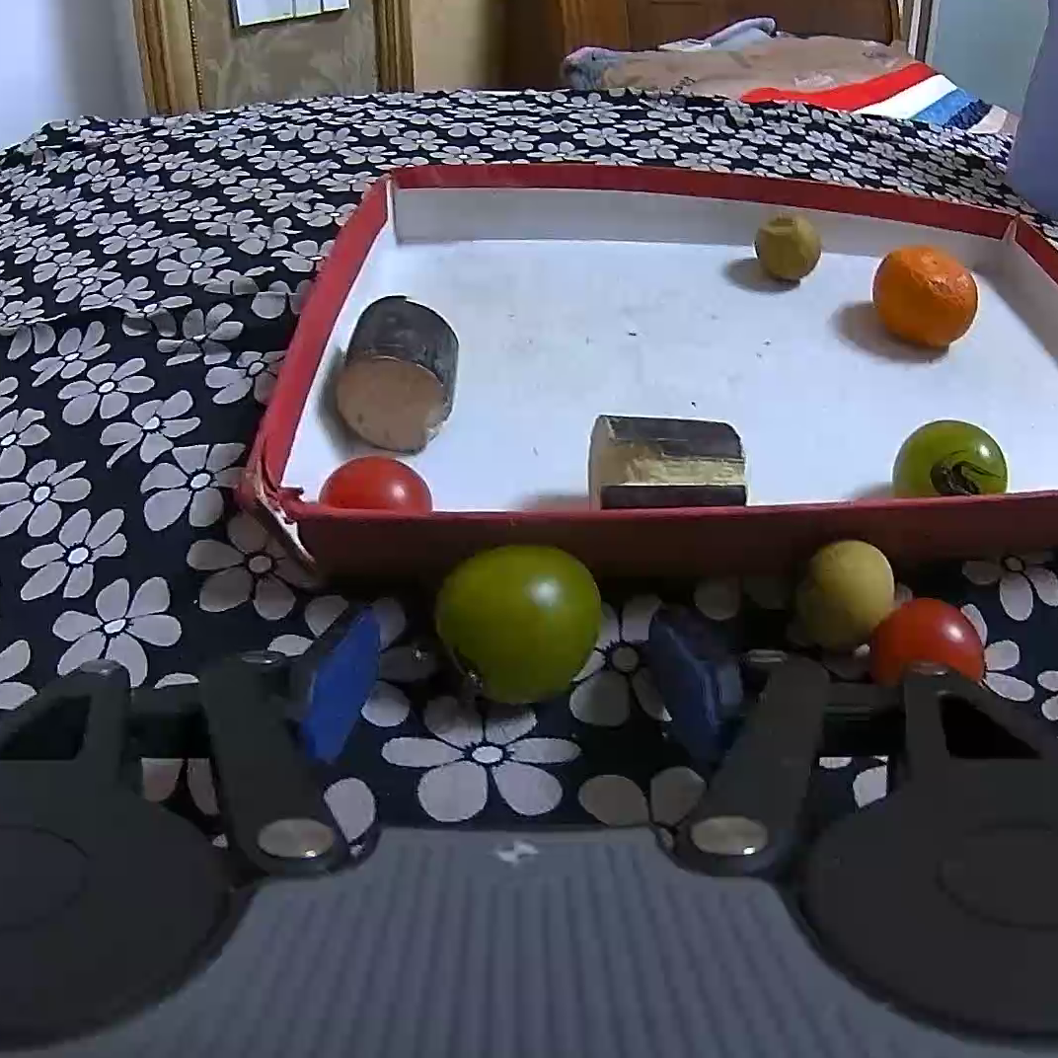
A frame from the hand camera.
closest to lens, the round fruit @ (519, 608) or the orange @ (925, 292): The round fruit
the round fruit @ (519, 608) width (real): 3.2 cm
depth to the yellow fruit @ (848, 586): 15.3 cm
